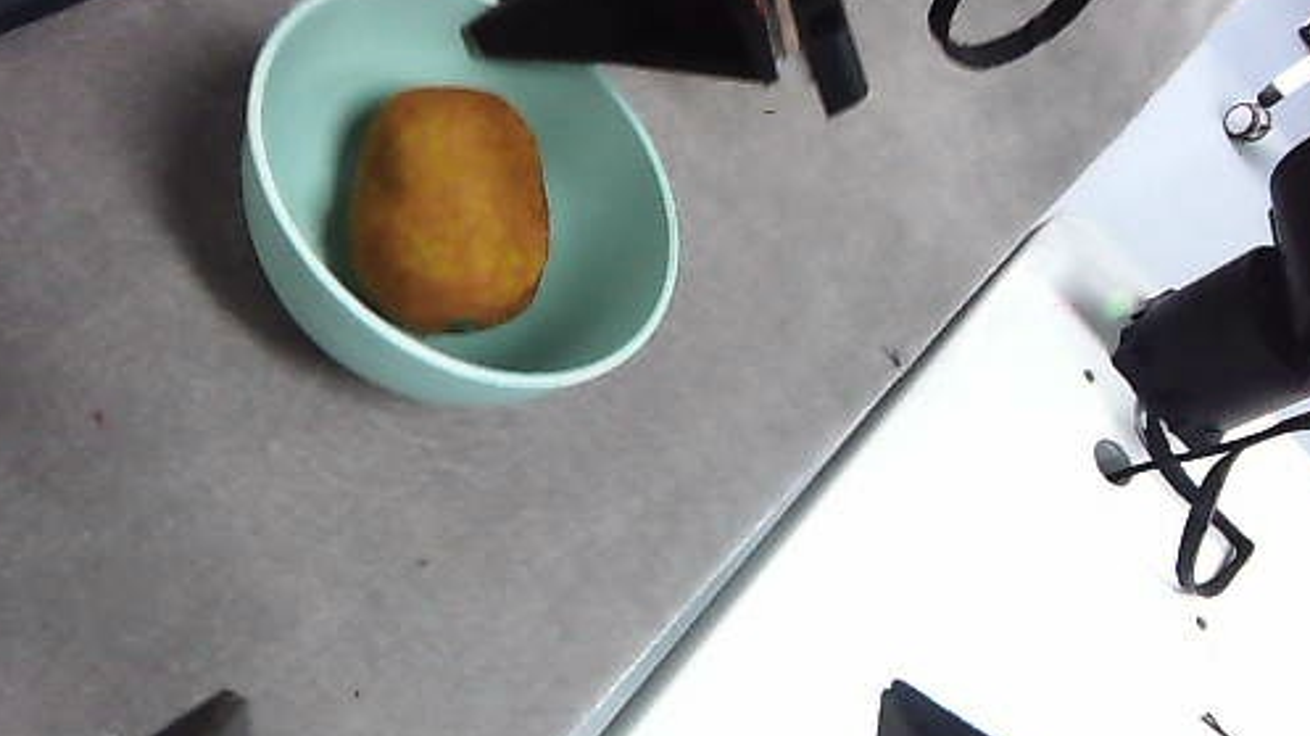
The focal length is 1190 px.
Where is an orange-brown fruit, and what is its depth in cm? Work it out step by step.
Pixel: (449, 204)
Edge pixels: (442, 85), (442, 331)
Size in the image = 331 - 85 = 246 px
True size ≈ 7.0 cm
Distance = focal length × true size / size in the image = 1190 × 7.0 / 246 = 33.9 cm
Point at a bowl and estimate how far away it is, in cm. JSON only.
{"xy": [602, 246], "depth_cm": 35.2}
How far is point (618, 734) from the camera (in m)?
0.34
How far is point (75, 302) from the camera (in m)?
0.31
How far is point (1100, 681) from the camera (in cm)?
43.4
